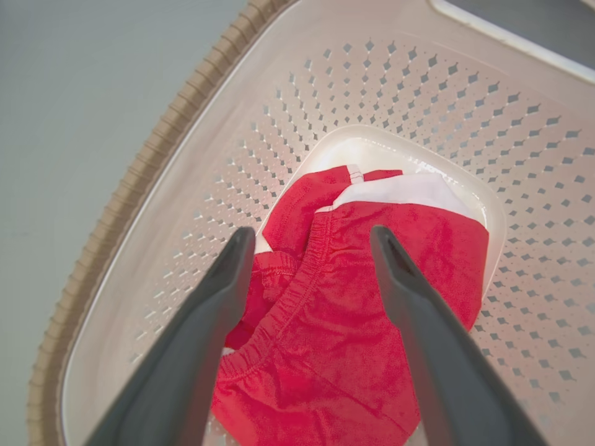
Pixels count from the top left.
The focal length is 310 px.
I need the actual distance from pixel (409, 232) to the basket at (544, 185), not the on-screen one.
A. 92 mm
B. 60 mm
=> A
I want to know how far the basket at (544, 185) is from the camera.
A. 106 mm
B. 182 mm
=> B
Which object, pixel (409, 232) or pixel (269, 42), has more distance to the camera?
A. pixel (409, 232)
B. pixel (269, 42)
=> A
Find the distance between pixel (495, 103) and the camera.
A. 301 mm
B. 174 mm
=> B
camera to pixel (5, 182) distance pls
A. 224 mm
B. 521 mm
C. 341 mm
D. 147 mm
=> C
Which lies at a shorter distance from the camera: pixel (168, 131) or pixel (210, 226)?
A. pixel (210, 226)
B. pixel (168, 131)
=> B
i need the depth for pixel (161, 190)
A. 274 mm
B. 165 mm
=> B
